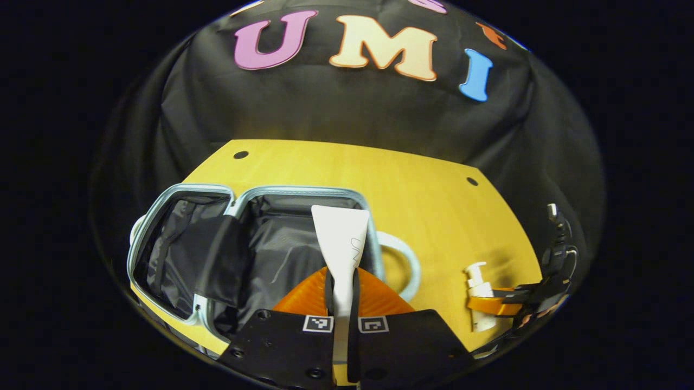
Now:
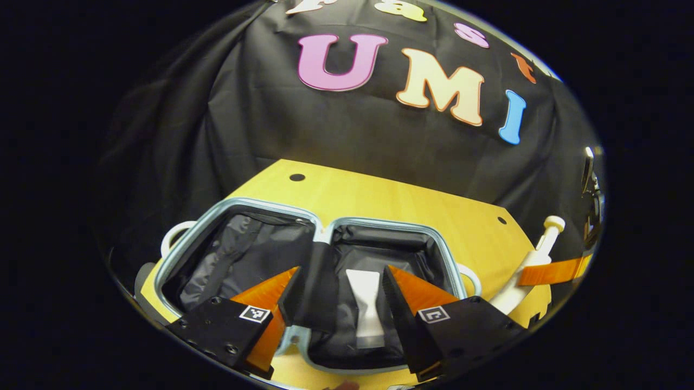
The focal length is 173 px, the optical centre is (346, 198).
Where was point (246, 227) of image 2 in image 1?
[184, 210]
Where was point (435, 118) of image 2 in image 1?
[378, 77]
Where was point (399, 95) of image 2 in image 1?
[332, 59]
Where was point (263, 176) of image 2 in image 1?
[210, 160]
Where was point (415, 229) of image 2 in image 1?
[336, 193]
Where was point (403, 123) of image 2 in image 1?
[343, 85]
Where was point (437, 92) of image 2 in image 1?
[376, 51]
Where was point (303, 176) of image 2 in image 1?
[247, 153]
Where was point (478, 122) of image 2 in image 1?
[431, 77]
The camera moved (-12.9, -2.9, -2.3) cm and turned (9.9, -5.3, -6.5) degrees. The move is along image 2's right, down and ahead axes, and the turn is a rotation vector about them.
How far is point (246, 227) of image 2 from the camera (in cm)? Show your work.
In image 1: (184, 210)
Lens distortion: too large to triangulate
Depth ~ 30.7 cm
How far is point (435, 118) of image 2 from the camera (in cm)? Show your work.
In image 1: (378, 77)
Lens distortion: too large to triangulate
Depth ~ 51.2 cm
